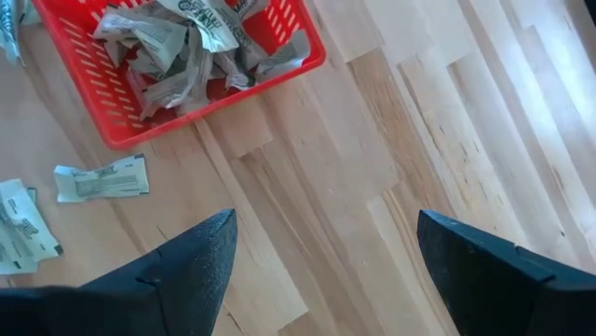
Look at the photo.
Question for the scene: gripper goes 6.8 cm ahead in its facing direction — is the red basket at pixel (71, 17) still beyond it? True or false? true
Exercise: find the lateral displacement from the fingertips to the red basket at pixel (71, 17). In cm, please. 16.2 cm left
